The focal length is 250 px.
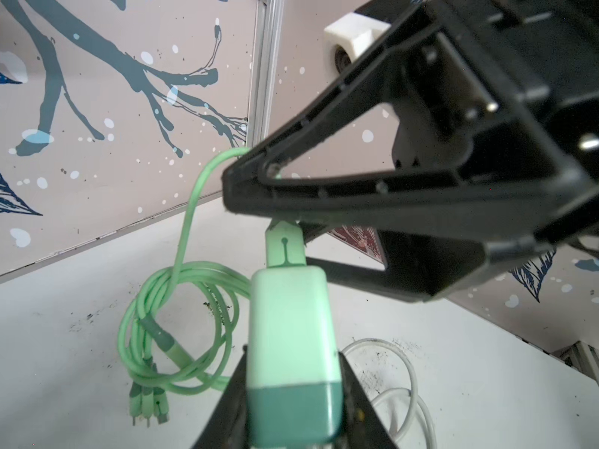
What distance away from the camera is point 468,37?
64mm

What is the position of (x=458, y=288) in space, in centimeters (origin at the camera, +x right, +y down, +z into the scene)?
(6.3, 2.4, 10.2)

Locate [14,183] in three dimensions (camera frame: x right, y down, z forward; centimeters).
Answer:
(-37.3, -5.0, 31.6)

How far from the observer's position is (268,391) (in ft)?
0.21

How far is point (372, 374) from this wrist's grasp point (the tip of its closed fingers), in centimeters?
27.3

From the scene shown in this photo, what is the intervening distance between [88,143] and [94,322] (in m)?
0.25

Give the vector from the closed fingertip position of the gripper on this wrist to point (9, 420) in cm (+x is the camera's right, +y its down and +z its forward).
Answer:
(-24.7, 10.9, 11.6)

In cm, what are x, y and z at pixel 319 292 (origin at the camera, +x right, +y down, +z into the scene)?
(0.6, 2.0, 7.9)

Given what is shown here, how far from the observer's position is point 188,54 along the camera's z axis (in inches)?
17.10

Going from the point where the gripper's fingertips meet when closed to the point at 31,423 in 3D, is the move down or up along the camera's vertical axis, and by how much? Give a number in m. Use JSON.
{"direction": "down", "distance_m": 0.112}

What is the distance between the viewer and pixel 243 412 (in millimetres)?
70

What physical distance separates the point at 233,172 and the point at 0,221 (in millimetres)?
442

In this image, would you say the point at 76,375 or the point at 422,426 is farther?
the point at 422,426

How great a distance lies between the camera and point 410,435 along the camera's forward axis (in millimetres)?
276

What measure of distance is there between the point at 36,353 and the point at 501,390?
549 millimetres

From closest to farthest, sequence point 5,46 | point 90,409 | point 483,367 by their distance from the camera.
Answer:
point 90,409, point 5,46, point 483,367

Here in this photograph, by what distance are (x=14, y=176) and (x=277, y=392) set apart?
17.79 inches

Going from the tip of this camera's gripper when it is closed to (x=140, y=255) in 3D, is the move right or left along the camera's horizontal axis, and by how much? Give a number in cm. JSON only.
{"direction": "left", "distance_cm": 24.7}

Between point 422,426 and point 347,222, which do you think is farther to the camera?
point 422,426

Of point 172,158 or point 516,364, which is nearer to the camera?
point 516,364

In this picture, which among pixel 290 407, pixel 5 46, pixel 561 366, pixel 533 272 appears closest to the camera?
pixel 290 407

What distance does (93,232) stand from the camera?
417 millimetres

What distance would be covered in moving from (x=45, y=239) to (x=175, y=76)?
0.32 meters

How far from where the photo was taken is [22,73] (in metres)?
0.29

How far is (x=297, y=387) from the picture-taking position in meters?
0.07

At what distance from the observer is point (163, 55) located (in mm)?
402

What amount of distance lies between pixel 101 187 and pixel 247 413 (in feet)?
1.54
